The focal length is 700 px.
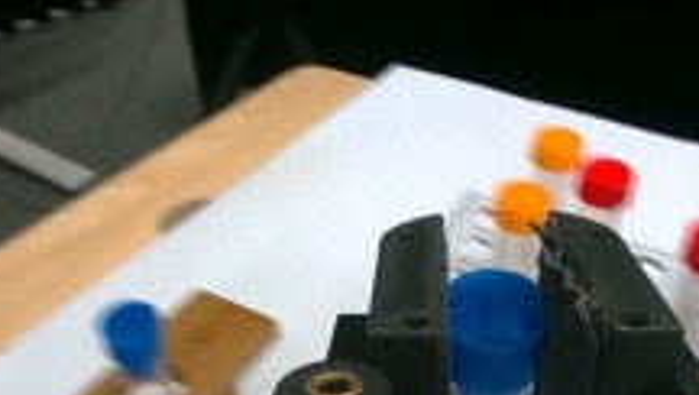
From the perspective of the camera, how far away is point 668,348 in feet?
0.227

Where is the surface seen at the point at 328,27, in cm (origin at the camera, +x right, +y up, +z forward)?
(-3.8, 34.9, 149.7)

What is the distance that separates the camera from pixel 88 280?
43.0 centimetres

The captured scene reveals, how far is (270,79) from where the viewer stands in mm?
1615

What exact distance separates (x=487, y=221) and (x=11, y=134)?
1582 millimetres

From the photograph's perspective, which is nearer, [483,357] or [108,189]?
[483,357]

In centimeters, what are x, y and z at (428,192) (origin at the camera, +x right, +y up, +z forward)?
(5.4, 0.3, 46.9)

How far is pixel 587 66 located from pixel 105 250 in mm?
874

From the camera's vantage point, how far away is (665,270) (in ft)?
0.968

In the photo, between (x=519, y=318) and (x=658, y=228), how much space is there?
0.387 meters

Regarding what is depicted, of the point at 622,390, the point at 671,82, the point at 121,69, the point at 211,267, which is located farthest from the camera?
the point at 121,69

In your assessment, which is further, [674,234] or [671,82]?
[671,82]

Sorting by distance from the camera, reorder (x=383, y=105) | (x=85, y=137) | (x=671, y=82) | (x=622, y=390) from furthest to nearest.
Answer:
1. (x=85, y=137)
2. (x=671, y=82)
3. (x=383, y=105)
4. (x=622, y=390)

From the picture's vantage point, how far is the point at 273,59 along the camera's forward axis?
5.232 ft

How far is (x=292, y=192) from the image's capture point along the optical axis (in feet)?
1.541

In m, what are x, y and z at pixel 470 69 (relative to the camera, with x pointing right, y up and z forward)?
(0.224, 0.231, 1.279)

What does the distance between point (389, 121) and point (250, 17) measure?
1.061 metres

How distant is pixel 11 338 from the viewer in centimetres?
39.1

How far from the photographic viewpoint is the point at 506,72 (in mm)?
1222

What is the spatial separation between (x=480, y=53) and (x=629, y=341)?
4.015 ft

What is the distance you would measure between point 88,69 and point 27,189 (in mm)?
612

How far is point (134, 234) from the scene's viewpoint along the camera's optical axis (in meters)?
0.467

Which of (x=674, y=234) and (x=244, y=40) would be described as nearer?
(x=674, y=234)
